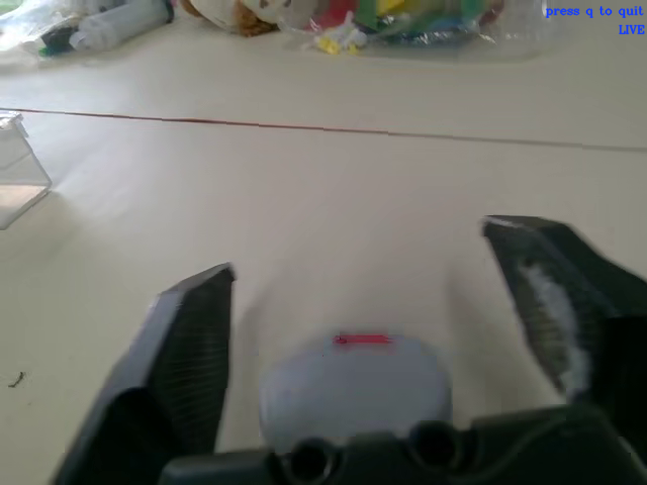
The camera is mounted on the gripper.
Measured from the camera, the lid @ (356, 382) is 8.8 cm away.
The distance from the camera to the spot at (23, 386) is 11.9 cm.
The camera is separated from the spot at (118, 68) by 35.6 cm.
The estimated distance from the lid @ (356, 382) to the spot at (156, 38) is 44.2 cm.
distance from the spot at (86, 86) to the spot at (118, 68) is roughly 4.0 cm
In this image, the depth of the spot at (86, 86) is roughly 32.9 cm.
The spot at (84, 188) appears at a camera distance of 20.6 cm.
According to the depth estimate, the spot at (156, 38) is 41.2 cm from the camera.
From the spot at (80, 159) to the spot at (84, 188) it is 3.6 cm.
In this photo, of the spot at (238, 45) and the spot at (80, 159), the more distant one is the spot at (238, 45).
